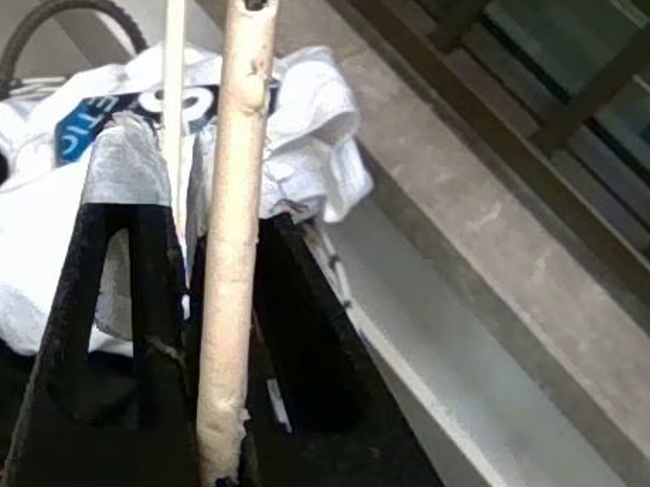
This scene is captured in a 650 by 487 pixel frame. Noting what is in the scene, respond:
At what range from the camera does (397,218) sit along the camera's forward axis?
87.4cm

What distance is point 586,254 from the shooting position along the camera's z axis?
867 millimetres

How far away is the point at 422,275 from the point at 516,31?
23.4cm

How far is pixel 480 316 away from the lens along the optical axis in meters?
0.857

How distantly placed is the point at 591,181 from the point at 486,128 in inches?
3.78

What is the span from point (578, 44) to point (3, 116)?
0.492 metres

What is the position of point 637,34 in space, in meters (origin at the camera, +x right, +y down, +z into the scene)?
(0.231, -0.161, 0.768)

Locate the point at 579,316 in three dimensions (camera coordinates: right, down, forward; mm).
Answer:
(204, 59, 846)

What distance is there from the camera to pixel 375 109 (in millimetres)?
884

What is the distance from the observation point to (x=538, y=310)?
838 mm

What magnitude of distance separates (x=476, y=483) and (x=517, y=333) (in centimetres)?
21.3

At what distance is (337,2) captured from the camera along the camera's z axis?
3.028ft

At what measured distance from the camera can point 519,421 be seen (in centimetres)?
92.3

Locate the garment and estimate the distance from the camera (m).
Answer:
(38,237), 0.550 m

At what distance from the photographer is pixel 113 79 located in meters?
0.652
